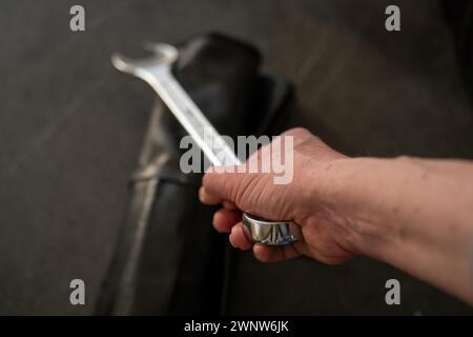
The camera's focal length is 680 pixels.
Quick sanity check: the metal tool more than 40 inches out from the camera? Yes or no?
no

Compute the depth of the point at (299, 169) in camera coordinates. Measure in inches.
It's roughly 15 inches from the lens.

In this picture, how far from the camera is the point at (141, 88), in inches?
24 inches from the camera.

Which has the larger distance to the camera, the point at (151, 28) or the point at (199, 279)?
The point at (151, 28) is the farther one.

